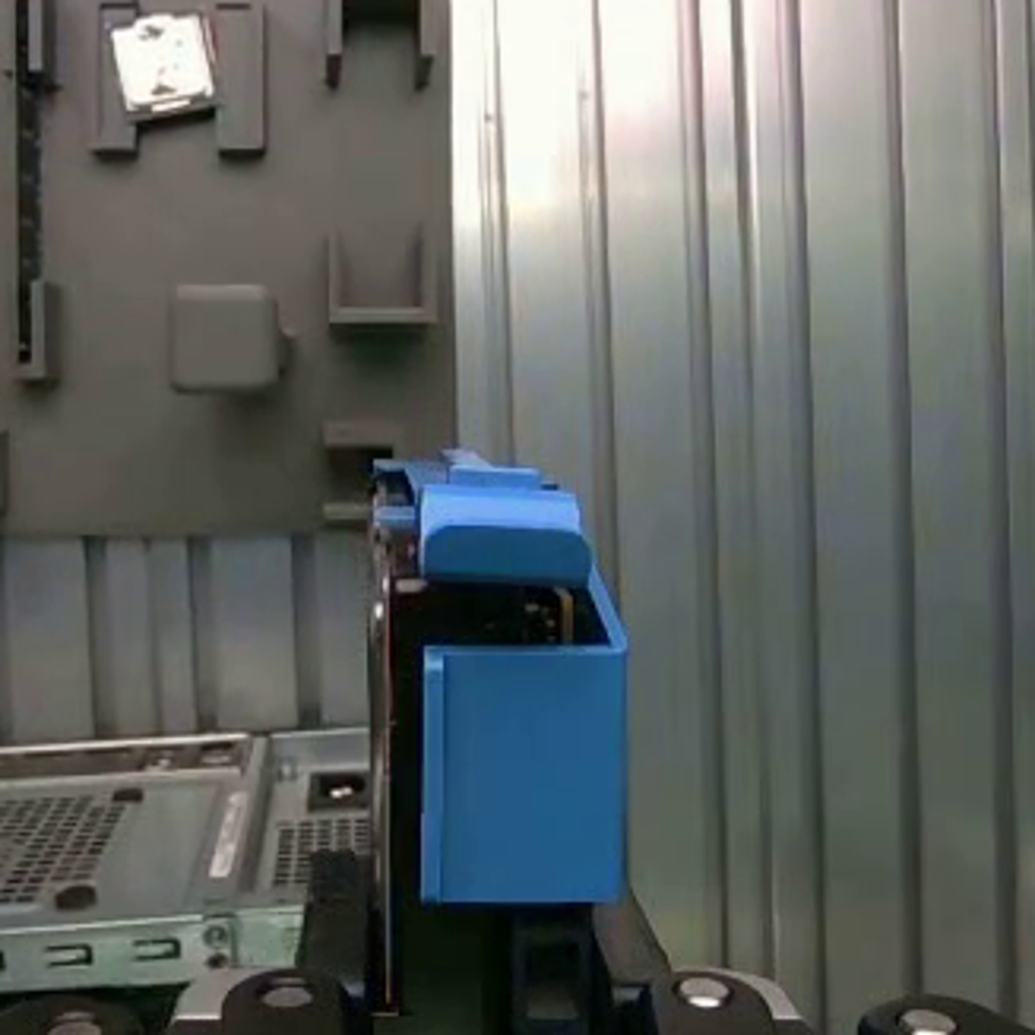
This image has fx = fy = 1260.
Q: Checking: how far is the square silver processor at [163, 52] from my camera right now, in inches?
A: 18.1in
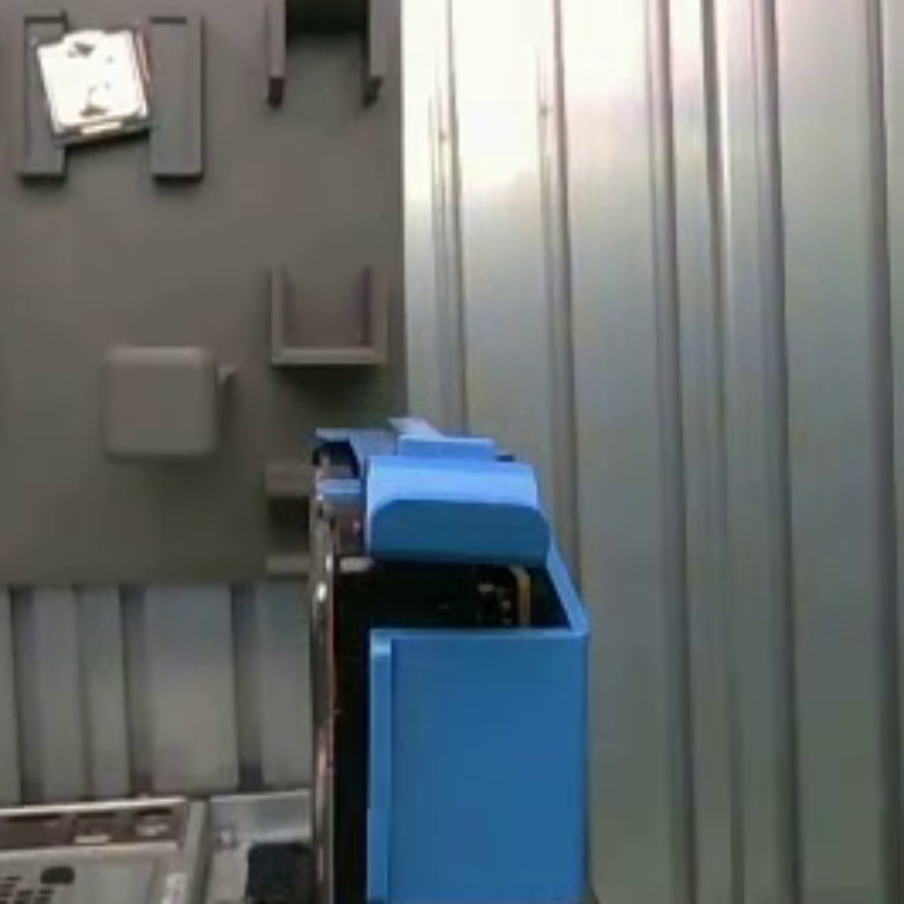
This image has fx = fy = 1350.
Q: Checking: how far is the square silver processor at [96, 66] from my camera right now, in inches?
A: 18.1in
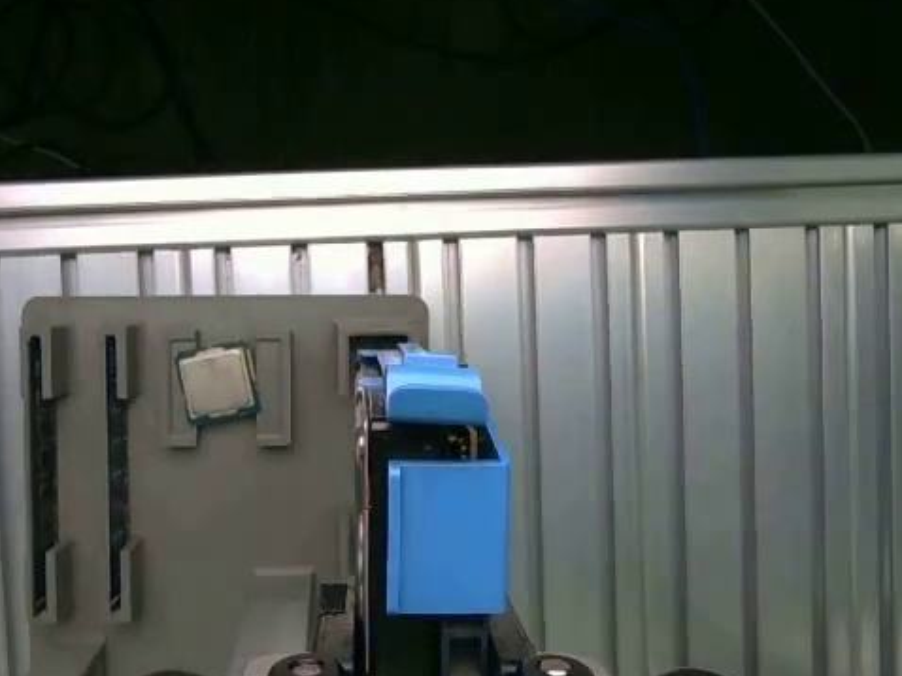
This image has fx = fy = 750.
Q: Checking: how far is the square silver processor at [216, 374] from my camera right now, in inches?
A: 14.6in
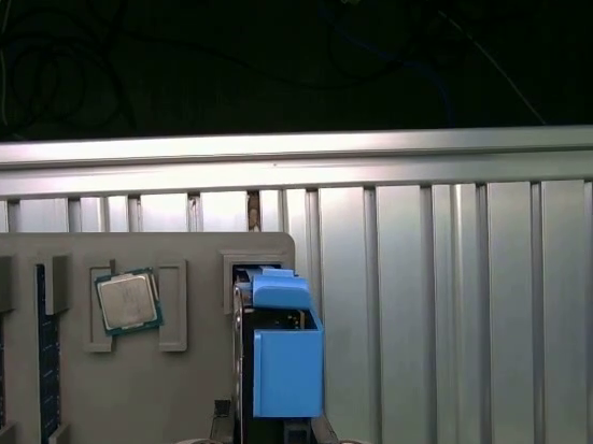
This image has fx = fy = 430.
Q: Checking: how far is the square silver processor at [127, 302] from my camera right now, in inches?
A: 10.5in
